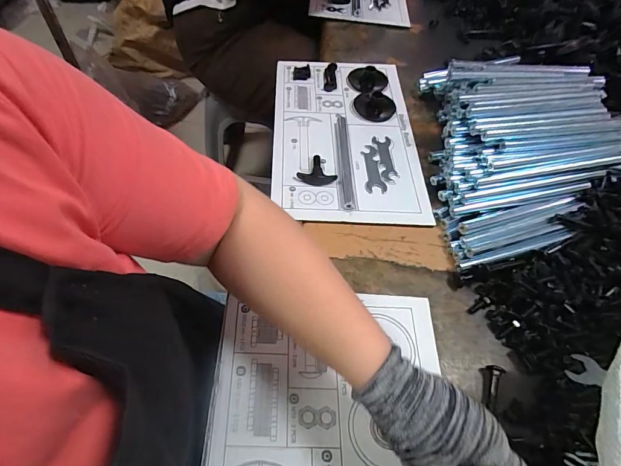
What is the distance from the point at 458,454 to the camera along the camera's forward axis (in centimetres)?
23.0

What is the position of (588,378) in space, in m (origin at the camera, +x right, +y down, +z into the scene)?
(0.262, 0.138, 0.357)

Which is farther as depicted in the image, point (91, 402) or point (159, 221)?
point (159, 221)

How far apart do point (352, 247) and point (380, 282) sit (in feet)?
0.186

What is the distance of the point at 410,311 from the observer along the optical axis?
404mm

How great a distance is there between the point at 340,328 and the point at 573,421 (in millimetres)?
258

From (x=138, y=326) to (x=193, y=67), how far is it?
86.7 centimetres

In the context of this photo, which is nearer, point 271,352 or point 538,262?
point 271,352

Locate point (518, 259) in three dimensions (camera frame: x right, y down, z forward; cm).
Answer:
(25.3, 3.3, 45.5)

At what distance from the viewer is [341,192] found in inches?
20.04

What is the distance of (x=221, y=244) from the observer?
0.291m

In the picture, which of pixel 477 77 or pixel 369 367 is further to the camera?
pixel 477 77

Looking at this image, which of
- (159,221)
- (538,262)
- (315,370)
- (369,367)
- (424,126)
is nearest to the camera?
(159,221)

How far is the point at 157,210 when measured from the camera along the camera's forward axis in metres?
0.225

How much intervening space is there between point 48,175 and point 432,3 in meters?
1.008

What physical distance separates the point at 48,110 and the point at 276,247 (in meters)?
0.172

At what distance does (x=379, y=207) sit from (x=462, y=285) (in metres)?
0.145

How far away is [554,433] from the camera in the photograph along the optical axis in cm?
35.0

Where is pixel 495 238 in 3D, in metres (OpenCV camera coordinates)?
(0.231, 0.006, 0.463)

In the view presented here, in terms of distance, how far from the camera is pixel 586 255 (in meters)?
0.451

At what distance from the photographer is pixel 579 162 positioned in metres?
0.480

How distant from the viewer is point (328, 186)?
51.0 cm

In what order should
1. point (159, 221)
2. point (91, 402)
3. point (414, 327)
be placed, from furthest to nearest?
point (414, 327) → point (159, 221) → point (91, 402)
